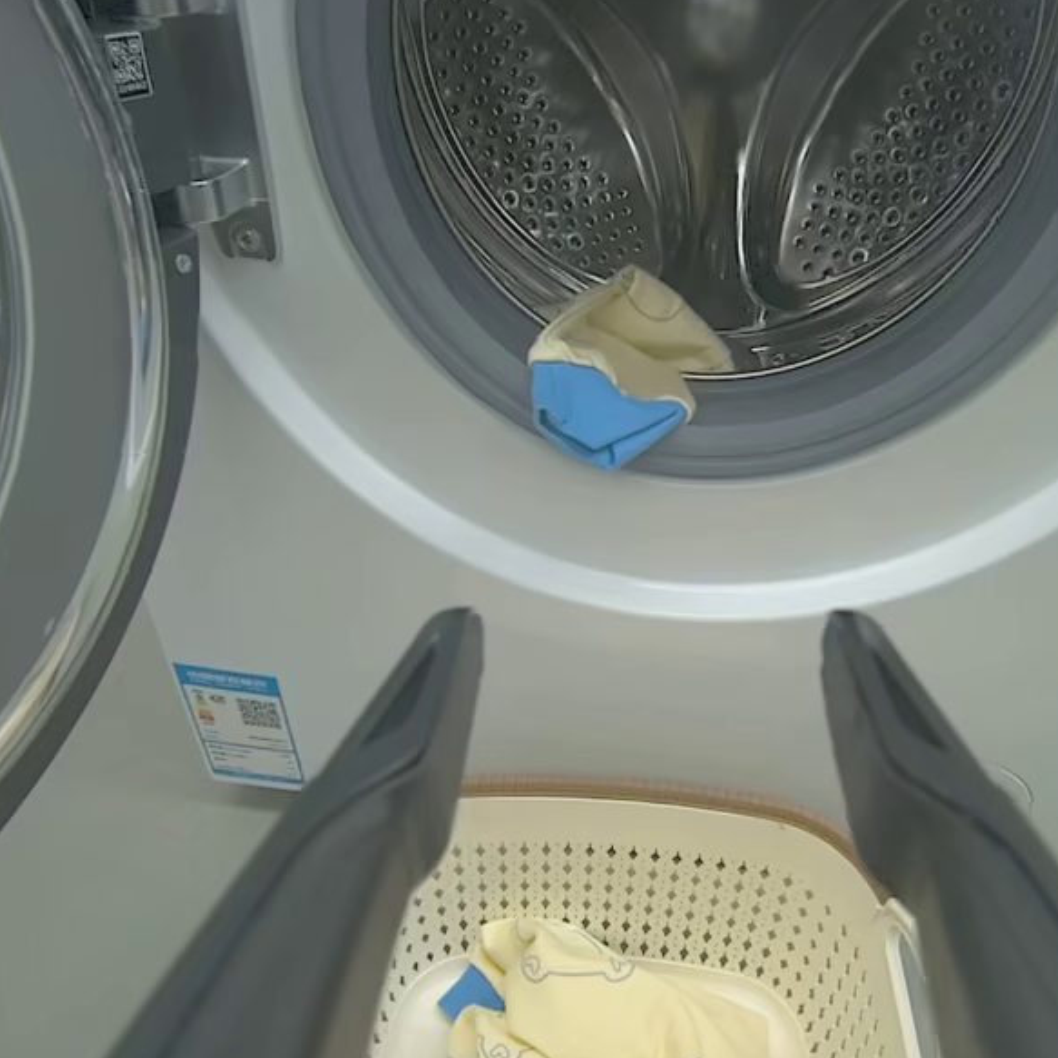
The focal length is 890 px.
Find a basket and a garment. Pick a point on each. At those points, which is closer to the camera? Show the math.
Basket: at (761, 888), depth ≈ 49.0 cm
Garment: at (623, 372), depth ≈ 41.6 cm
Comparison: 41.6 < 49.0
Closer to the camera: garment
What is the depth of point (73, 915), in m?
0.539
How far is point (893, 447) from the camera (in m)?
0.413
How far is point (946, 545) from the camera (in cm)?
43.3
